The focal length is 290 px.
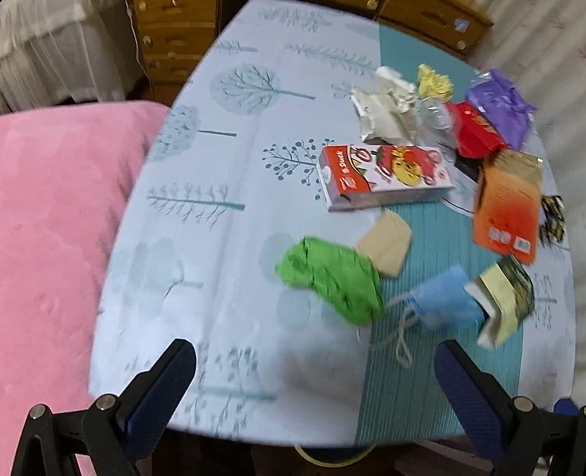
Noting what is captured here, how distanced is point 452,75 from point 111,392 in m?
0.67

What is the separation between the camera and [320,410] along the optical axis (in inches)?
8.10

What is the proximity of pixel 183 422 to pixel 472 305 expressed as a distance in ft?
0.95

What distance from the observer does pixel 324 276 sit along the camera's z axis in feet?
0.68

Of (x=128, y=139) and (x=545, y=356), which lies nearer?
(x=545, y=356)

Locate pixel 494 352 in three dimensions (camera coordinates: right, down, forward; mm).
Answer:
(229, 126, 246)

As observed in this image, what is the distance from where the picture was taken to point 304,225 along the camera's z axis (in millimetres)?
258

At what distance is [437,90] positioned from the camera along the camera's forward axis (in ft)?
1.06

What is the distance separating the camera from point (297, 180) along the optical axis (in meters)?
0.27

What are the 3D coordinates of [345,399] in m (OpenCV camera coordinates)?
(0.043, 0.137, 0.211)

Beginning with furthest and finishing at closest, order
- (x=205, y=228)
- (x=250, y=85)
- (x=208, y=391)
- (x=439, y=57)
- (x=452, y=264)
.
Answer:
(x=439, y=57) > (x=250, y=85) > (x=452, y=264) > (x=205, y=228) > (x=208, y=391)

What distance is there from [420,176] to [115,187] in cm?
40.7

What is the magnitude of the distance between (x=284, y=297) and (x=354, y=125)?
0.21 m

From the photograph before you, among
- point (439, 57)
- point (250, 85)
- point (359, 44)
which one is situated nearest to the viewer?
point (250, 85)

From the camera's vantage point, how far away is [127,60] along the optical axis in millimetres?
871

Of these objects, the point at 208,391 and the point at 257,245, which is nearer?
the point at 208,391

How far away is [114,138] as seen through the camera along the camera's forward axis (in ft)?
1.28

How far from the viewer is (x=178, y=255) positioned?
231mm

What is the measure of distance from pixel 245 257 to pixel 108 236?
0.819 ft

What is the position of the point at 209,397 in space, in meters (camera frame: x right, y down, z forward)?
(-0.069, 0.125, 0.196)

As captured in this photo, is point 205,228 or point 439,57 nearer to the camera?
point 205,228

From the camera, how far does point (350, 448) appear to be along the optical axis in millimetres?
592

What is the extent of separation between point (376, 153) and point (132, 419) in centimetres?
26.4
